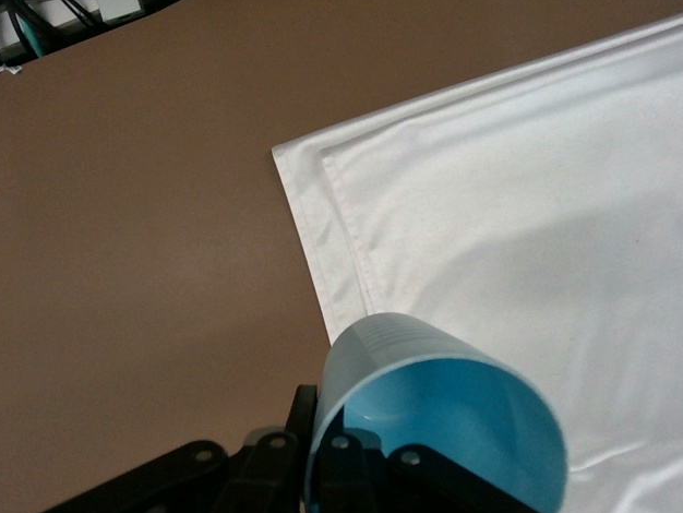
measured depth of the surface at (529, 40) (centimetres):
36
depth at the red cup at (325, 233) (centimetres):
Not found.
cup position in the image:
(452, 433)
